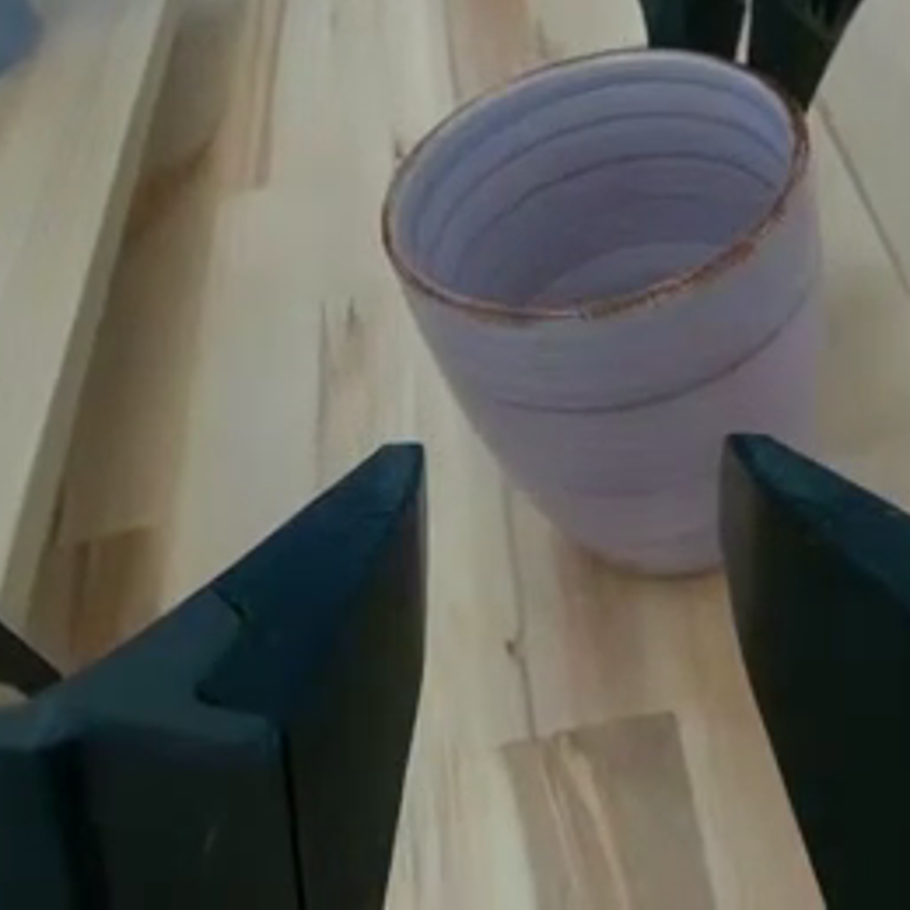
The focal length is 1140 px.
how long is the lilac mug at pixel (x=603, y=197)
Reply in plain English. 116mm.
Let's figure out how wide the lilac mug at pixel (x=603, y=197) is. Reply in plain English. Close to 78mm.
